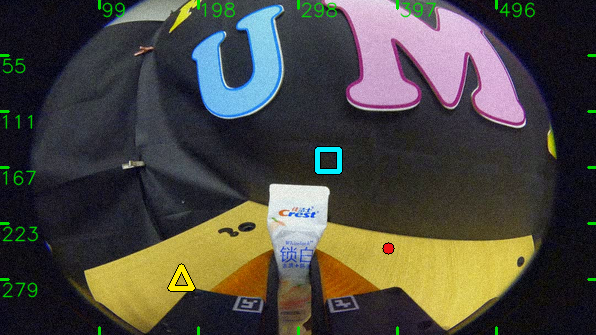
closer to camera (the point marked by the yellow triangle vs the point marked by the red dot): the point marked by the yellow triangle
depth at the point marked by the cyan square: 35.3 centimetres
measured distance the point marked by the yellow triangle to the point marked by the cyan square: 42.2 centimetres
